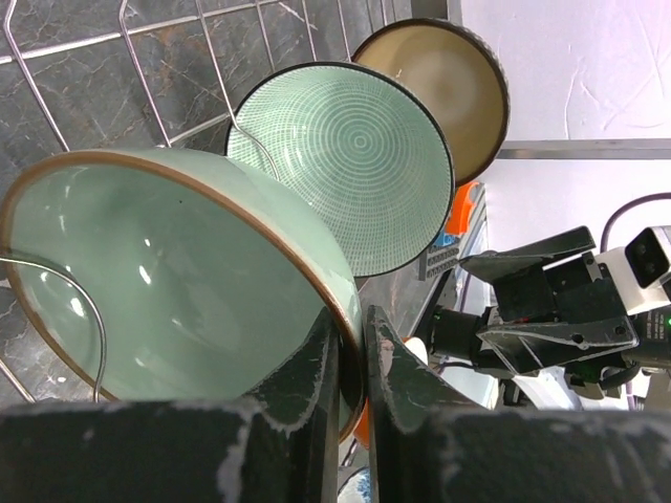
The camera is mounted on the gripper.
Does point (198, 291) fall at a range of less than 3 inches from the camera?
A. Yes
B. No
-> B
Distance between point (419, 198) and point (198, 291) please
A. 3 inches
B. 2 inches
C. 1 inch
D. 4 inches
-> D
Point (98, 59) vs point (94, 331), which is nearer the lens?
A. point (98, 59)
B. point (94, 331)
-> B
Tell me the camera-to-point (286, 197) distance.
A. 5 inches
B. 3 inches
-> A
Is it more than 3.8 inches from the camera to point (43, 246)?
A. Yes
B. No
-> A
